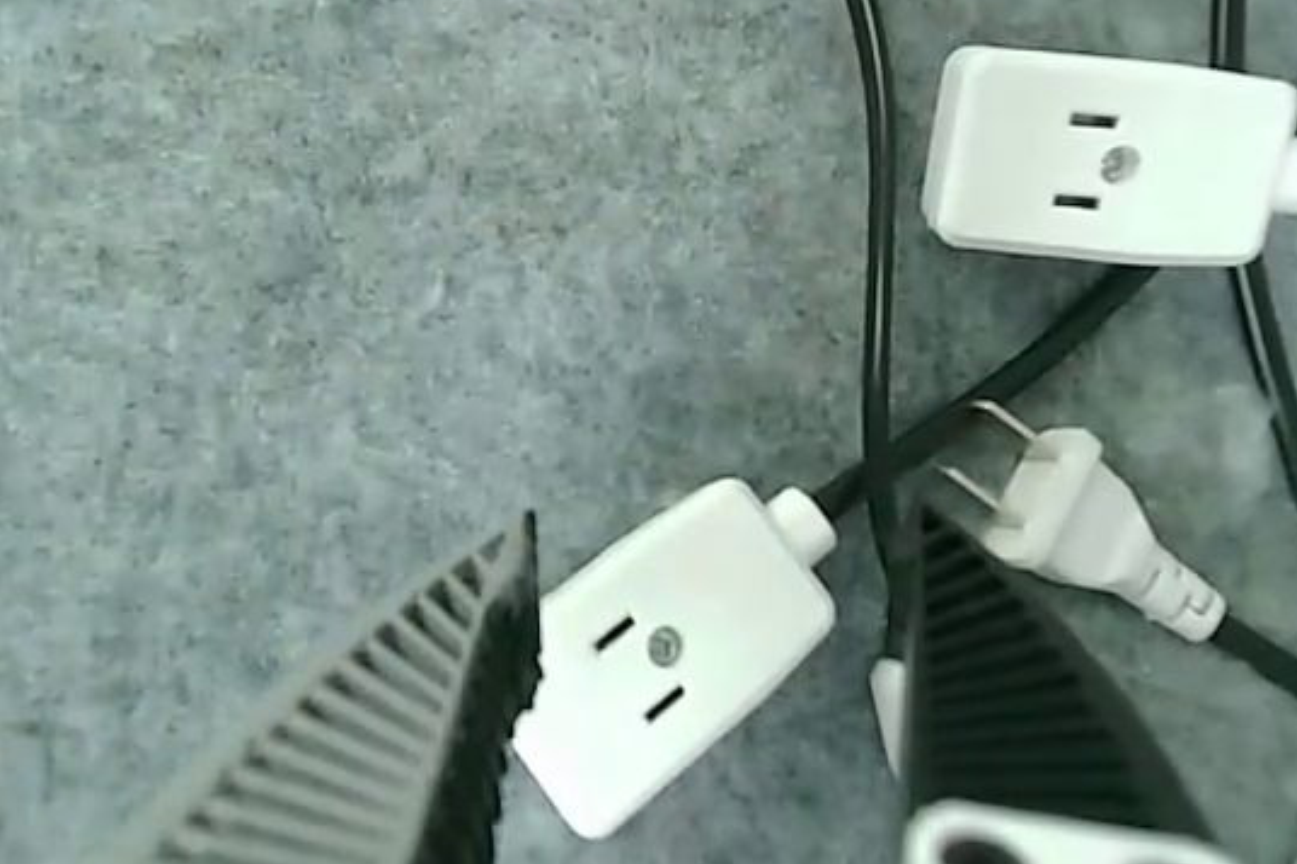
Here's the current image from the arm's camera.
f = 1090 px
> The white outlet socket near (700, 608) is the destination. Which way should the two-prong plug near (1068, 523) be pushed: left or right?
left
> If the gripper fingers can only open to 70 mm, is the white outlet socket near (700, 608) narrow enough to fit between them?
yes
